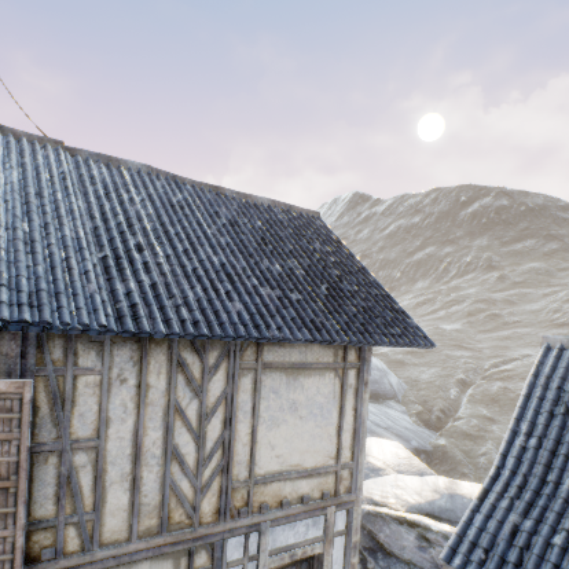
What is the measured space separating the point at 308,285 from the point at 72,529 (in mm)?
5133

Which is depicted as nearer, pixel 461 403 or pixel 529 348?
pixel 461 403

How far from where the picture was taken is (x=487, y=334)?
56.0 m

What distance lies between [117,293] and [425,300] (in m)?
76.2

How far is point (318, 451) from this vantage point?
283 inches

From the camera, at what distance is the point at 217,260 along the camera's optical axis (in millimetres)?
7087

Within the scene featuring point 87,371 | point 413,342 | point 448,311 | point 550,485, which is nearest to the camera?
point 87,371

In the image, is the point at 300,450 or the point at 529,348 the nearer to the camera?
the point at 300,450

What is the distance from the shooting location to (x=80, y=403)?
499 centimetres

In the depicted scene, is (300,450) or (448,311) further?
(448,311)

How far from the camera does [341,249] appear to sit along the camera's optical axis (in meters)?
10.0

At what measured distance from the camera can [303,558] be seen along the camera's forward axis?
697 cm

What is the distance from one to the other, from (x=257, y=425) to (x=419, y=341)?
3345 mm

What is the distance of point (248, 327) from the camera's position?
5860 mm

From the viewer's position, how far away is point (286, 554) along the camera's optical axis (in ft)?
21.8

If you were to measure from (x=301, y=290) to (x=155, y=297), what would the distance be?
2.72m

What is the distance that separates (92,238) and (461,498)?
29.3 feet

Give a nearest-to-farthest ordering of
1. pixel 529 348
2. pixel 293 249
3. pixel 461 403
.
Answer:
pixel 293 249 < pixel 461 403 < pixel 529 348

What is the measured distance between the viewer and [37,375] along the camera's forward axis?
186 inches

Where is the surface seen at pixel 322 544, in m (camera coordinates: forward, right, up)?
(7.11, 0.64, -4.48)

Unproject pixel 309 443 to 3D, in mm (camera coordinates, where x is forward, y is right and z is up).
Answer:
(7079, 413, -2661)

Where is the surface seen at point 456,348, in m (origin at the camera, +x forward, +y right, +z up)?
(50.81, 19.50, -7.57)

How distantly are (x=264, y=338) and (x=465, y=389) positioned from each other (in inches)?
1549
